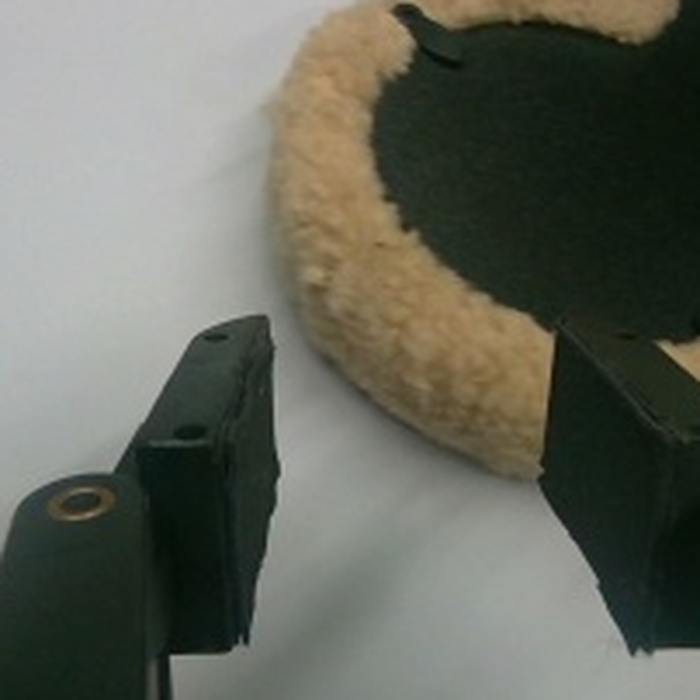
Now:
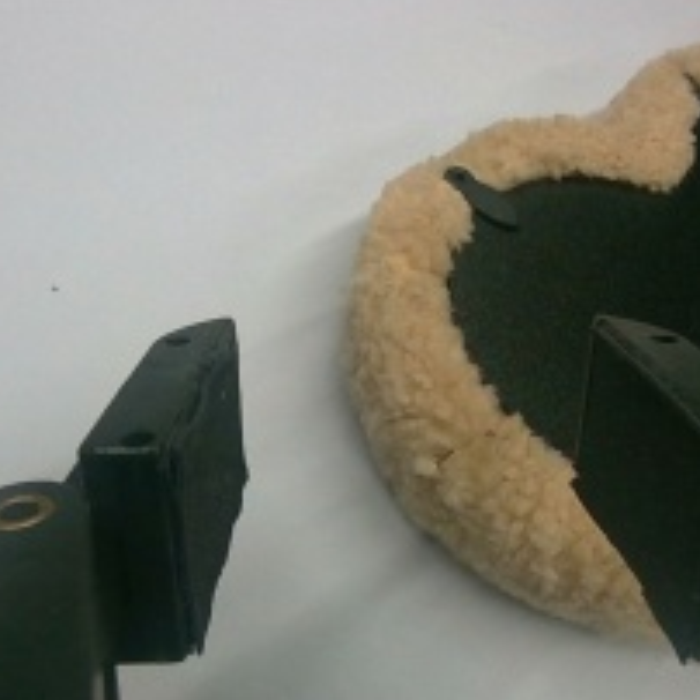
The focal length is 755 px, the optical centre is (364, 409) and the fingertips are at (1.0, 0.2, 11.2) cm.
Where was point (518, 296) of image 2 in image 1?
[455, 133]
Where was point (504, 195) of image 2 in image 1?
[453, 34]
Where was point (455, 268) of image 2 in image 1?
[383, 96]
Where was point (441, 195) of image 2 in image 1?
[382, 26]
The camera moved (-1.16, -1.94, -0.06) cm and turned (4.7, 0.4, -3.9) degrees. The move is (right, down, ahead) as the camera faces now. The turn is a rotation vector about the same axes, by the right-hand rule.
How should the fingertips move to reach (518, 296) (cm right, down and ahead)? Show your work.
Same point in image 1: (455, 133)
Lens distortion: small
With the camera's turn undone = (455, 133) rotated by (-4.7, -0.4, 3.9) degrees = (463, 208)
Shift in y = 208 - 296 = -88 px
Pixels from centre = 208 - 409 = -201 px
Depth = (focal length * move down - pixels from centre * move ahead) / shift = (755 * (-1.94) - (-201) * (-0.06)) / (-88) = (-1464.7 - 12.06) / (-88) = -1476.76 / (-88) = 16.8 cm
Right of the camera = (x - centre x) * depth / focal length = (518 - 364) * 16.8 / 755 = 3.4 cm
Down from the camera = (y - centre y) * depth / focal length = (296 - 409) * 16.8 / 755 = -2.5 cm
From the fingertips = (right, down, depth) - fingertips = (3.4, -2.5, 16.8) - (1.0, 0.2, 11.2) = (2.4, -2.7, 5.6) cm
Between the fingers? no
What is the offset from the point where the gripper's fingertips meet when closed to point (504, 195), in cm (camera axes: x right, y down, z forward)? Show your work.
Same point in image 1: (453, 34)
Lens distortion: small
With the camera's turn undone = (453, 34) rotated by (-4.7, -0.4, 3.9) degrees = (467, 115)
Shift in y = 115 - 195 = -80 px
Pixels from centre = 115 - 409 = -294 px
Depth = (focal length * move down - pixels from centre * move ahead) / shift = (755 * (-1.94) - (-294) * (-0.06)) / (-80) = (-1464.7 - 17.64) / (-80) = -1482.34 / (-80) = 18.5 cm
Right of the camera = (x - centre x) * depth / focal length = (504 - 364) * 18.5 / 755 = 3.4 cm
Down from the camera = (y - centre y) * depth / focal length = (195 - 409) * 18.5 / 755 = -5.2 cm
From the fingertips = (right, down, depth) - fingertips = (3.4, -5.2, 18.5) - (1.0, 0.2, 11.2) = (2.4, -5.4, 7.3) cm
Between the fingers? no
